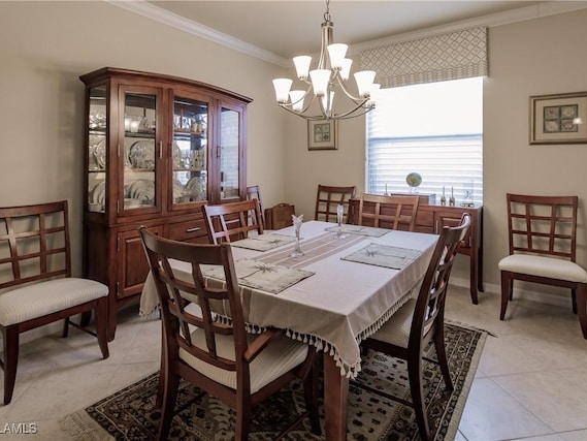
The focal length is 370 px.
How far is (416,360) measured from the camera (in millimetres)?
1604

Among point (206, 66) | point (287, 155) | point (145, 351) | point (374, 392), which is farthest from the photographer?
point (287, 155)

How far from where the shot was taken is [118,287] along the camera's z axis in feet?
8.66

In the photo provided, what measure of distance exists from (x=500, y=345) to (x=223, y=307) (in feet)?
6.71

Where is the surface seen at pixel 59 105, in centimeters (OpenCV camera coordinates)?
(-169, -83, 265)

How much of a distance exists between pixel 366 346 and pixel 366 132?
300 centimetres

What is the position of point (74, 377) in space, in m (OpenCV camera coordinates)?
(-1.28, 0.92, 2.15)

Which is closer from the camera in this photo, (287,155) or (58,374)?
(58,374)

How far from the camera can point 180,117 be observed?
3.02 meters

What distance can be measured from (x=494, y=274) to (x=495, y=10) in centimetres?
241

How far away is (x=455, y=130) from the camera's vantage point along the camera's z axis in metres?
3.70

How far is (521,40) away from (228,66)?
2848mm

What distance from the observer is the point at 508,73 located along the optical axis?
3.34 m

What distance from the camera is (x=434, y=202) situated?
12.3ft

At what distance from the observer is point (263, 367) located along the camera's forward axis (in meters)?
1.37

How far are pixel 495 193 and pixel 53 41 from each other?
388cm

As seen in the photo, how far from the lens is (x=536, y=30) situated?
3188 millimetres

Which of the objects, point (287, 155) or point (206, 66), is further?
point (287, 155)

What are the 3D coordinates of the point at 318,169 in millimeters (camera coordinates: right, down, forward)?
(313, -638, 4607)

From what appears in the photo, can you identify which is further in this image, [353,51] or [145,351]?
[353,51]

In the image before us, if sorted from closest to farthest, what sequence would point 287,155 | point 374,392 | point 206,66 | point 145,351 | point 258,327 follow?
point 258,327, point 374,392, point 145,351, point 206,66, point 287,155

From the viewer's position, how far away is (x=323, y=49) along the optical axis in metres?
2.32

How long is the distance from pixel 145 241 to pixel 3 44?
2.05 m
